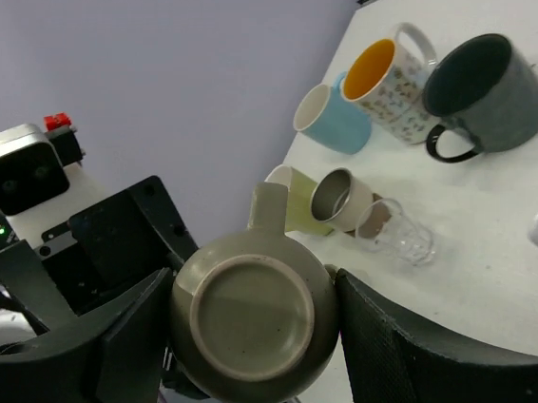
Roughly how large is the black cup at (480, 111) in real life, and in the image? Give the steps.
Real span ~ 11.6 cm
Edge pixels: (443, 60), (508, 149)
Span in pixels = sqrt((508 - 443)**2 + (149 - 60)**2) = 110 px
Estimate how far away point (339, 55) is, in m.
0.787
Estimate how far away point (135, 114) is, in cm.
71.7
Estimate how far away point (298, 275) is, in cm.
11.9
